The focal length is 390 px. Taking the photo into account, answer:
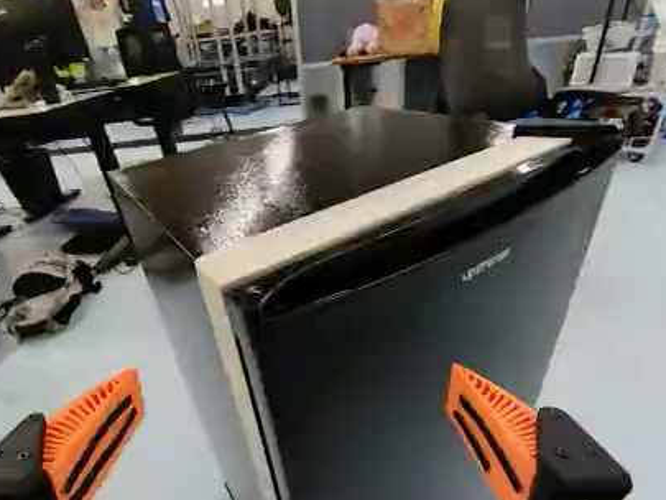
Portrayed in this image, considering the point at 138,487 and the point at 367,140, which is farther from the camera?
the point at 138,487

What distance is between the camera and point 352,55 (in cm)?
314.1

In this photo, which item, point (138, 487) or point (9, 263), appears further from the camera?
point (9, 263)

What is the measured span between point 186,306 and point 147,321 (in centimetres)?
136.2

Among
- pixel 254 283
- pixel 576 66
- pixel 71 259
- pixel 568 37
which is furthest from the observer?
pixel 568 37

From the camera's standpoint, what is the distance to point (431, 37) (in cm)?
279.8

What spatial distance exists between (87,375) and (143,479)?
0.537 m

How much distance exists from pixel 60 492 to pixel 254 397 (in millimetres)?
187

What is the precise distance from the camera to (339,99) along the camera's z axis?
3.586m

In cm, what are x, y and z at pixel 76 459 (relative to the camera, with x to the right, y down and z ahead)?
(-8.4, 6.9, 11.4)

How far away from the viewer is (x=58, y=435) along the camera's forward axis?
117mm

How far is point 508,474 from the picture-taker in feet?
0.425

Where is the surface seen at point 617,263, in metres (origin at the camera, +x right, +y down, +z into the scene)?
(1.138, 0.066, 1.687)

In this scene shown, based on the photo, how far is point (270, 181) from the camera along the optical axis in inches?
16.49

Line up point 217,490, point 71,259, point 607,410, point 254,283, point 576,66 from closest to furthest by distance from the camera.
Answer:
1. point 254,283
2. point 217,490
3. point 607,410
4. point 71,259
5. point 576,66

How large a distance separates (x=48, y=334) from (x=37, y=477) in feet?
5.955

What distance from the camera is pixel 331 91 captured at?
140.07 inches

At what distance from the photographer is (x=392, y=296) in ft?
0.999

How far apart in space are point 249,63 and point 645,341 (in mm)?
5506

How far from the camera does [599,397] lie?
1097mm

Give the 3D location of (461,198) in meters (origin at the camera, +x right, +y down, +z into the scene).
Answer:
(0.110, -0.043, 0.359)

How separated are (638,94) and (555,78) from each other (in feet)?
2.965

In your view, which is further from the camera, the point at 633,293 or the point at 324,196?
the point at 633,293
